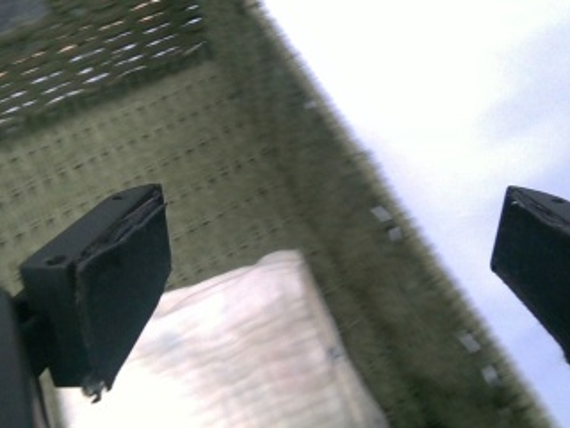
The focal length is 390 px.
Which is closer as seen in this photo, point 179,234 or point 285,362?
point 285,362

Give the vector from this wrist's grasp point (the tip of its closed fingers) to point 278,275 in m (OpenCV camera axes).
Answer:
(-0.019, 0.025, 0.090)

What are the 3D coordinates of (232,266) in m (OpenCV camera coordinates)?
(-0.032, 0.032, 0.241)

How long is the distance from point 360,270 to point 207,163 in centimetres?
13.3

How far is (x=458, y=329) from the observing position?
120mm

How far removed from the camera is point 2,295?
0.067 metres

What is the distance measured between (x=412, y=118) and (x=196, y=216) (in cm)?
16.8

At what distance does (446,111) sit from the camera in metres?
0.279

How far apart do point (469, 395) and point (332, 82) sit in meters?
0.228

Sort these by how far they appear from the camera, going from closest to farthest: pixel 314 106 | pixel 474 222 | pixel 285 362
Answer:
pixel 314 106, pixel 285 362, pixel 474 222

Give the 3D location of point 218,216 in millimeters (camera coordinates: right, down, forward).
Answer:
(-43, 2, 254)

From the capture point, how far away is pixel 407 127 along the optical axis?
0.276 m

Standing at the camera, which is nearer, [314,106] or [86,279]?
[86,279]

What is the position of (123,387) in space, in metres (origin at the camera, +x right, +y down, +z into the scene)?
(-0.082, 0.089, 0.201)

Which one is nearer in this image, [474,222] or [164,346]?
[164,346]

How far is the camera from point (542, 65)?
0.290 meters

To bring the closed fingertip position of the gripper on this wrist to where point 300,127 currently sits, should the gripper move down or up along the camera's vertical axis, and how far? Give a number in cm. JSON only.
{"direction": "up", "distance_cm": 4.7}

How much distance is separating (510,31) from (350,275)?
24.9cm

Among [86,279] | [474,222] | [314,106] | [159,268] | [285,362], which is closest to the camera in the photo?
[86,279]

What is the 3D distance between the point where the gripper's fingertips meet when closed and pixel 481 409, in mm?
84

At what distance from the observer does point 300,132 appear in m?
0.181

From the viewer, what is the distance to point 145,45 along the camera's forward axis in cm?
27.9

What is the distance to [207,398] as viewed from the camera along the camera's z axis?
198 mm

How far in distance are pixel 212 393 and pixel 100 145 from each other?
0.185 meters

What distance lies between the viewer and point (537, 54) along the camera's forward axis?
11.56 inches

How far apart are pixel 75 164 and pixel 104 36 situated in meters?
0.087

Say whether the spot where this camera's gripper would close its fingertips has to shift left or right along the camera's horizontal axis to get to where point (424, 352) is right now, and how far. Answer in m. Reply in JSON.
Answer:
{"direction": "right", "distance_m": 0.044}
